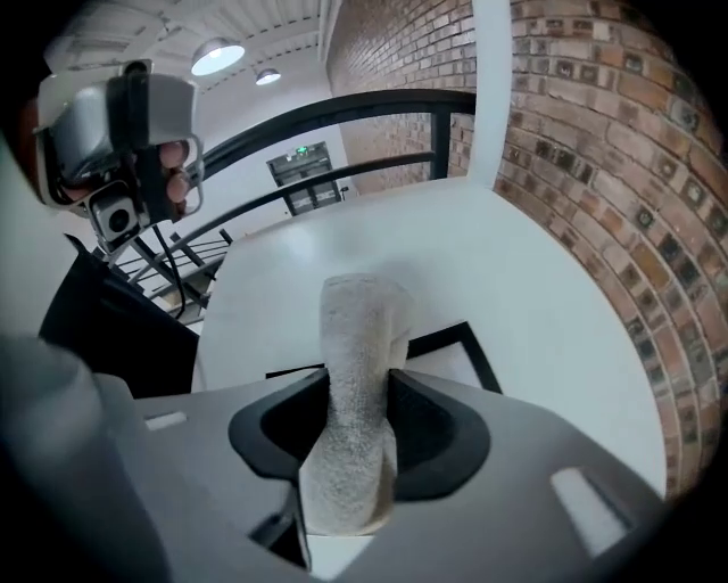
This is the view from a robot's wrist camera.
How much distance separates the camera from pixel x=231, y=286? approx. 23.8 cm
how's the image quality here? a bit soft, with fisheye distortion and dark corners
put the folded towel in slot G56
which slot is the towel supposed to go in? G56
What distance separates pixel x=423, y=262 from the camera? approx. 20.2 cm
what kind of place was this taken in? an indoor space with a brick wall and black railings
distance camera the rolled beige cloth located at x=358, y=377 approx. 9.6 cm
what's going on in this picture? a gripper with black jaws is holding a bunched-up pale cloth over a white table, while a hand holds another device off to the left.
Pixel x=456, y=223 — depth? approx. 23.8 cm
